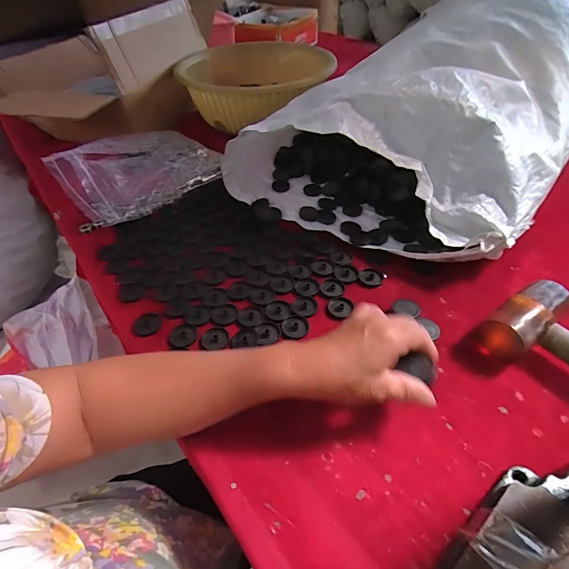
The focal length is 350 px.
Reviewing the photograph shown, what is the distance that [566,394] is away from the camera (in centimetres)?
36.5

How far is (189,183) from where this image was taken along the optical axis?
64.1 cm

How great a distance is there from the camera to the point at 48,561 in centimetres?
23.1

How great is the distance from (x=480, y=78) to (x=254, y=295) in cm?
46.2

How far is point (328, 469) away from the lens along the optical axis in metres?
0.325

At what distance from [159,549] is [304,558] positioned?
0.163 meters

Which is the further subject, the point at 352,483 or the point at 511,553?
the point at 352,483

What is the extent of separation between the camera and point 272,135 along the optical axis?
2.058ft

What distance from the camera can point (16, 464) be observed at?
0.788 feet

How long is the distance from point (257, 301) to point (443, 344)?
231 millimetres

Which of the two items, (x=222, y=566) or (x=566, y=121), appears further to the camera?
(x=566, y=121)

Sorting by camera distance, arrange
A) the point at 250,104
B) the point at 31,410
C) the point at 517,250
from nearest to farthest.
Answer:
the point at 31,410, the point at 517,250, the point at 250,104

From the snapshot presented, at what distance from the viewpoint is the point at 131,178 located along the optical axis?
0.624m

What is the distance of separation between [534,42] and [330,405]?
0.713 m

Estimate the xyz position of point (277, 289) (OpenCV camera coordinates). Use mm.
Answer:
(-9, 6, 473)

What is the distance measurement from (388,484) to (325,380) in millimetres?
121

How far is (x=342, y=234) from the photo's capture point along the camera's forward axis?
541 millimetres

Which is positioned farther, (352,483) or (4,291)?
(4,291)

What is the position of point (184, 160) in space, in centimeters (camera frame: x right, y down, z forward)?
(-19.8, -24.6, 69.8)

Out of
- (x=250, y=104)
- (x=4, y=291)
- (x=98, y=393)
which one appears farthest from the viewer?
(x=4, y=291)

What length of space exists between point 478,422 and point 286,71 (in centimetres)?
109.2

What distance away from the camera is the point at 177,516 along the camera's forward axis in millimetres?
419

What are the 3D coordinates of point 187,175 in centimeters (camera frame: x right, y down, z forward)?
(-17.9, -20.2, 65.1)
